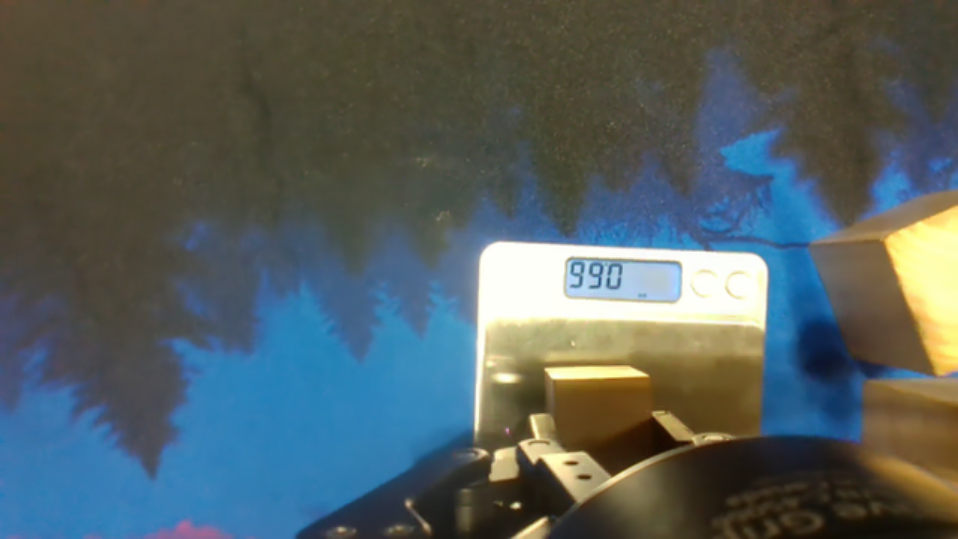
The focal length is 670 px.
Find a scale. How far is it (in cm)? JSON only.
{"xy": [650, 309], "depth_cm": 24.8}
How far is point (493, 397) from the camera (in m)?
0.248
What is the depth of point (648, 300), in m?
0.248
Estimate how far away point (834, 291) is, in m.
0.254
